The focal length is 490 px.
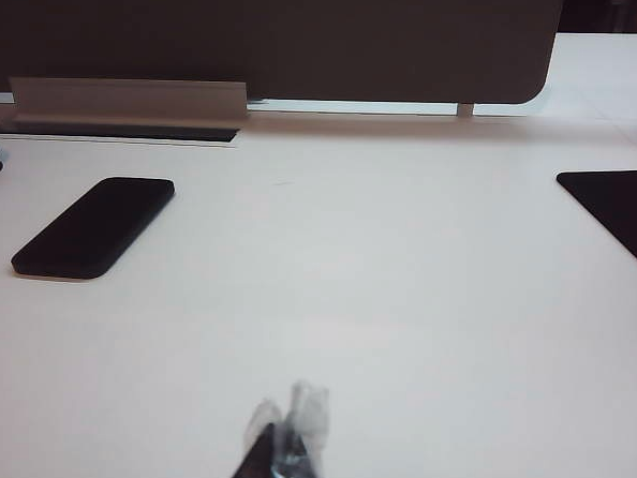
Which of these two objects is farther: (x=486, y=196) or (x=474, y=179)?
(x=474, y=179)

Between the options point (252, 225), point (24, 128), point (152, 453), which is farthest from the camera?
point (24, 128)

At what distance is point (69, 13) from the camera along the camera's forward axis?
2.329 feet

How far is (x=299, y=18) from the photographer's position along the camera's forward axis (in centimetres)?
67.0

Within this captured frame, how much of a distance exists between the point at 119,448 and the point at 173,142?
0.467 m

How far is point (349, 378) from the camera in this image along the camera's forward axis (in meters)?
0.300

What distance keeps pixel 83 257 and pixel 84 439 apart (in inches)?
6.99

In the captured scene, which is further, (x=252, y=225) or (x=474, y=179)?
(x=474, y=179)

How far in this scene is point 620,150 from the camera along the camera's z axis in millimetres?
602

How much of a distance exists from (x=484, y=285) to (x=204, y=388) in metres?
0.221

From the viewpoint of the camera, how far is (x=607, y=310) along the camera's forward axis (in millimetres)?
349

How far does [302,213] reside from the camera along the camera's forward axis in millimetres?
481

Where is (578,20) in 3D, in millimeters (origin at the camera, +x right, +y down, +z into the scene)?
(1372, -1151, 2570)

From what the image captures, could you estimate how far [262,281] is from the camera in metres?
0.387

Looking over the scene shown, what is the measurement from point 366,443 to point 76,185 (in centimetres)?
43.9

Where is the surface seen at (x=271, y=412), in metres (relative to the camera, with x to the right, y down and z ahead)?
(-0.027, 0.099, 0.280)

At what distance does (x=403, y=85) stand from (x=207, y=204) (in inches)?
14.16

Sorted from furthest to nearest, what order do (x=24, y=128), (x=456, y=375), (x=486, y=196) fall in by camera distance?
1. (x=24, y=128)
2. (x=486, y=196)
3. (x=456, y=375)

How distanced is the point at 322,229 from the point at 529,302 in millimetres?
188

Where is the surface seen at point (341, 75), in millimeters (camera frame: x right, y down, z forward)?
(33, -235, 704)

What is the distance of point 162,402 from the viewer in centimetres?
28.8

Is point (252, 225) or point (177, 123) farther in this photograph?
point (177, 123)

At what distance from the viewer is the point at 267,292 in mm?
376
